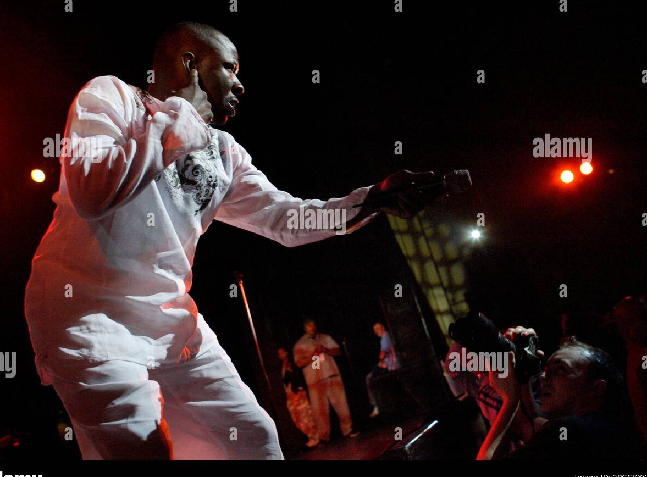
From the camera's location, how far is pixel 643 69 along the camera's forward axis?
128 inches

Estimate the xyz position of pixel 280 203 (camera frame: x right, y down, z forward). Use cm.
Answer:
(-17, -14, 191)

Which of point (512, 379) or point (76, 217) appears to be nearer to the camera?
point (76, 217)

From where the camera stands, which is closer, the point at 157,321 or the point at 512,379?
the point at 157,321

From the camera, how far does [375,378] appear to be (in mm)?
5263

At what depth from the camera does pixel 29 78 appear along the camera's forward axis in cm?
310

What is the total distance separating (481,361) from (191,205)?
4.27 ft

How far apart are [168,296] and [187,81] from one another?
2.78 feet

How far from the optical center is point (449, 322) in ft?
13.8

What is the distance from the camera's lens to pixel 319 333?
5.67 metres

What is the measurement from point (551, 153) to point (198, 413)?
10.2 feet

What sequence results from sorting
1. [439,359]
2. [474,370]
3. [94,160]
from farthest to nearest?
[439,359] → [474,370] → [94,160]

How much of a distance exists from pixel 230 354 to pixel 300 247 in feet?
4.42

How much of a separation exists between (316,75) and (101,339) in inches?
93.5

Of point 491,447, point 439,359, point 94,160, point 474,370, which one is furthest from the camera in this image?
point 439,359

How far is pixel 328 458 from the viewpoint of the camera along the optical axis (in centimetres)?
382

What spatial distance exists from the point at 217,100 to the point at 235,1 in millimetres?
1180

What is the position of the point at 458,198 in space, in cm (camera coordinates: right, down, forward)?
(110, -33, 396)

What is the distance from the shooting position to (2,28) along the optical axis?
279 centimetres

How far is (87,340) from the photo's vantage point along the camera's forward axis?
51.0 inches

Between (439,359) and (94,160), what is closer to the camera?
(94,160)

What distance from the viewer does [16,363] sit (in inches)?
201

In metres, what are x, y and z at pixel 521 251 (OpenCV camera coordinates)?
(1.61, 0.11, 3.97)
